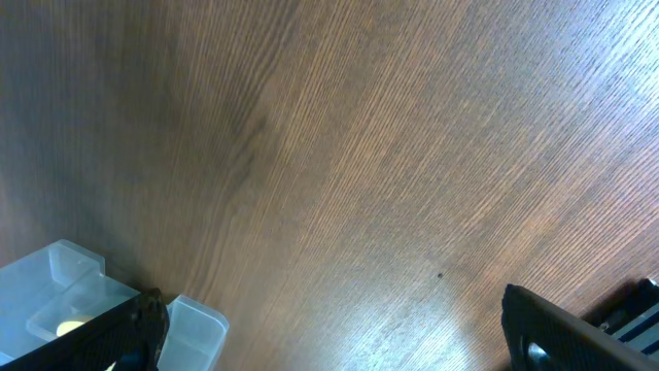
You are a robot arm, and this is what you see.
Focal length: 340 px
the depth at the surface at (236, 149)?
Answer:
295 mm
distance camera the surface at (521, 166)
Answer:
241 mm
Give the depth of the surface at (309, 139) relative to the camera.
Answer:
273 mm
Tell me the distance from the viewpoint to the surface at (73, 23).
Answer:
283 mm
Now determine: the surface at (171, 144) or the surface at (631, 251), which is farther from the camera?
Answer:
the surface at (171, 144)
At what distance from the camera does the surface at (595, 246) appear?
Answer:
251 mm
